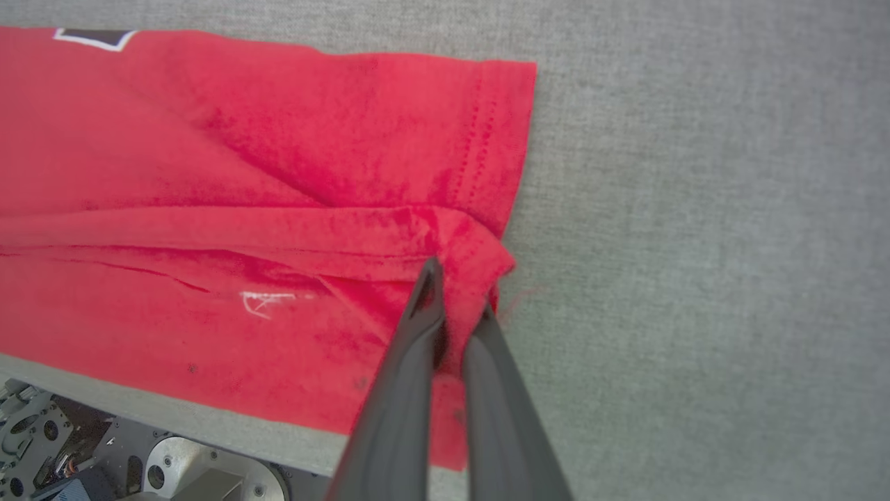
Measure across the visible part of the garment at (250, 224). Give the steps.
Actual size ≈ 14.0 cm
Endpoints: (233, 411), (268, 43)
Size in the image = sqrt((268 - 233)^2 + (411 - 43)^2) = 370 px
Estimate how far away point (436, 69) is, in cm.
10.6
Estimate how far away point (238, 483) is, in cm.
33.1
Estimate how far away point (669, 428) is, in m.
0.115
